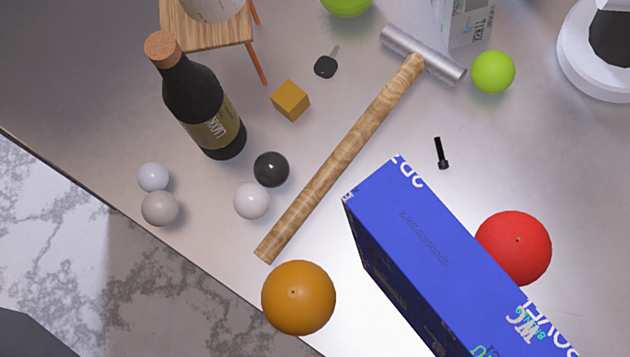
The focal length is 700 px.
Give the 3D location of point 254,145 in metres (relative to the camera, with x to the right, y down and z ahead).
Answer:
(-0.073, -0.040, 0.845)

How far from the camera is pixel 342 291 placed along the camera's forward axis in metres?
0.78

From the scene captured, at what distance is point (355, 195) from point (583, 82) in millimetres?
408

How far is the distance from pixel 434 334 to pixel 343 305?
192 millimetres

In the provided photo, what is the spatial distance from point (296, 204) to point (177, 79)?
205mm

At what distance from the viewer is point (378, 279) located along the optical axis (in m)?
0.70

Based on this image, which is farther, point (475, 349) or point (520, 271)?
point (520, 271)

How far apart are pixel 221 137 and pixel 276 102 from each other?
85 millimetres

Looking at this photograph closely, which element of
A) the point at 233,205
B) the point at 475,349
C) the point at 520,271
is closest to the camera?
the point at 475,349

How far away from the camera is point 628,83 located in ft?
2.54

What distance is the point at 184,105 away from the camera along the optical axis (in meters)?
0.70

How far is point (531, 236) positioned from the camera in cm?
69.8

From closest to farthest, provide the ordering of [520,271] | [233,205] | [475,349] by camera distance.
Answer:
[475,349], [520,271], [233,205]

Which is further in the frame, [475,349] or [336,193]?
[336,193]

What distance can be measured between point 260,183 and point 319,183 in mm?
69

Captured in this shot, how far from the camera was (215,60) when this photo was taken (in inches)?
34.93

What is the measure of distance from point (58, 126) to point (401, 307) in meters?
0.49

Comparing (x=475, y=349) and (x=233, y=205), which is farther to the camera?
(x=233, y=205)

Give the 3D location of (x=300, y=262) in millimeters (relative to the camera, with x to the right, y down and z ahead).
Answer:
(-15, 88, 732)

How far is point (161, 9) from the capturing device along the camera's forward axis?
30.31 inches

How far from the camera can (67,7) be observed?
0.94 m

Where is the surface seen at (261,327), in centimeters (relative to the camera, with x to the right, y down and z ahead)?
(-10.9, 30.6, 143.8)

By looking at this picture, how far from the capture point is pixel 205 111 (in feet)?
2.35
